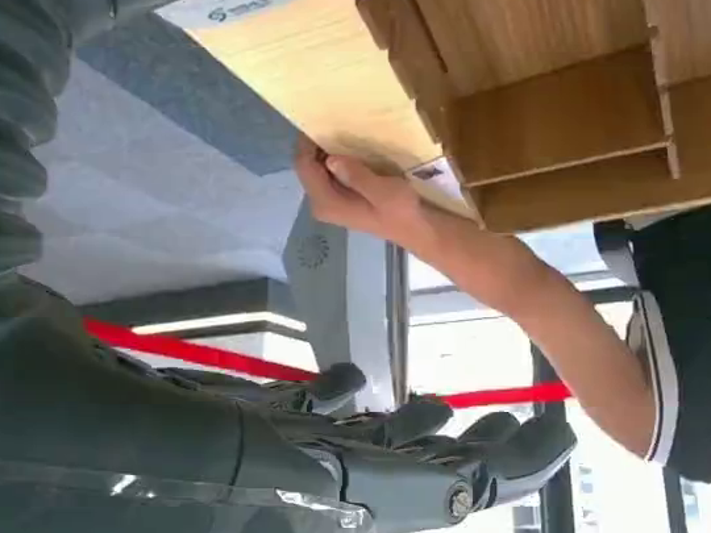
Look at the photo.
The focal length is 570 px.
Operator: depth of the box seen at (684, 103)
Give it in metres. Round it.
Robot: 0.25
